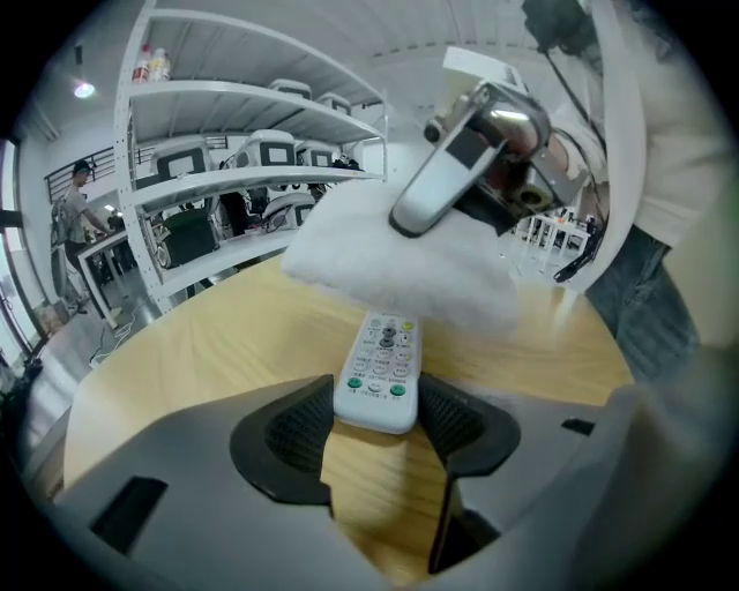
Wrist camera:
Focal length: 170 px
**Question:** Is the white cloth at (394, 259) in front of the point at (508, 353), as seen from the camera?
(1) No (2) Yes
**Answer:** 2

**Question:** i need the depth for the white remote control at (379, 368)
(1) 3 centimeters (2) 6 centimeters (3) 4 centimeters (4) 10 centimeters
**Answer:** 4

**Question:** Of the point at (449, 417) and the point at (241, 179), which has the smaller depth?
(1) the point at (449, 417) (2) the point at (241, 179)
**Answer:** 1

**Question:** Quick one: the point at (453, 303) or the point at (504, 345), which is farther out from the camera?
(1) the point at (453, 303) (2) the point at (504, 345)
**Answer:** 2

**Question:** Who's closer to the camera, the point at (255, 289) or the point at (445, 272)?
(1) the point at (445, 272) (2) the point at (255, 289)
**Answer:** 1

